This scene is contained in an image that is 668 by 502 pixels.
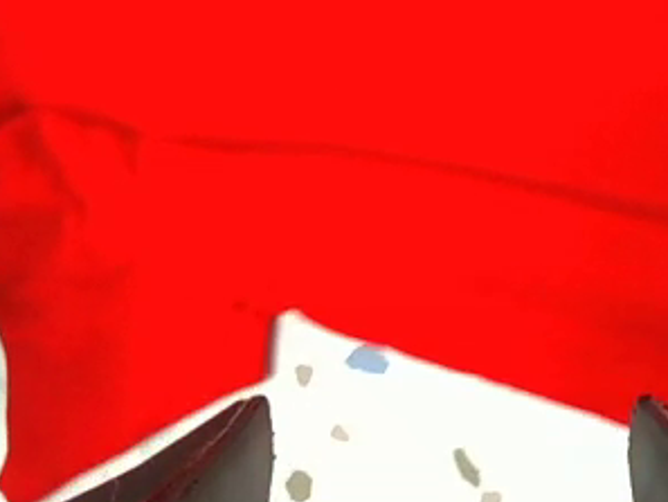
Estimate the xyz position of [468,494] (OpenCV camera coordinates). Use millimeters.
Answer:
(41, 75, 266)

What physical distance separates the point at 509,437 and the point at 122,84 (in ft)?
0.654

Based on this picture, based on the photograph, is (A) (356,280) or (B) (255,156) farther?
(B) (255,156)

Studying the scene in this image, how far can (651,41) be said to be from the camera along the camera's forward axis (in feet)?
0.695

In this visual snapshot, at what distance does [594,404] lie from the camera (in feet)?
0.760

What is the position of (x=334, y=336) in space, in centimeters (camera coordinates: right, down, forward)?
(0.1, 2.9, 29.6)

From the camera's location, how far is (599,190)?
0.734 ft

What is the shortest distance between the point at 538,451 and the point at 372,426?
0.062m

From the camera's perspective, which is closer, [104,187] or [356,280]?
[356,280]

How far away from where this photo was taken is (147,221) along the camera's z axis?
0.347m

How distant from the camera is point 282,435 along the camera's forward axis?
0.318 metres

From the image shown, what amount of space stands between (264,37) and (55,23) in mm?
117

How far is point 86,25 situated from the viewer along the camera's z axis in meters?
0.362

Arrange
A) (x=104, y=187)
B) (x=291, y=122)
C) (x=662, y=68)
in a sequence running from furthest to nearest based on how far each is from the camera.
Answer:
(x=104, y=187) > (x=291, y=122) > (x=662, y=68)

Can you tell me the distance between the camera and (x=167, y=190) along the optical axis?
0.338 metres

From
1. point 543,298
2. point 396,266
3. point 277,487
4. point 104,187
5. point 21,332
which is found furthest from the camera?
point 21,332

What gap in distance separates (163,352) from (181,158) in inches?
2.97

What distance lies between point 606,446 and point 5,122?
0.292 meters

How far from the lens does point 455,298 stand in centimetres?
25.7

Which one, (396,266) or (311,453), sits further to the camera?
(311,453)

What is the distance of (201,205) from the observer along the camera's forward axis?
32.7 cm

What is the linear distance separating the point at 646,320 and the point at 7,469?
340 mm

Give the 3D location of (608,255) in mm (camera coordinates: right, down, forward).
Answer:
(71, 1, 224)
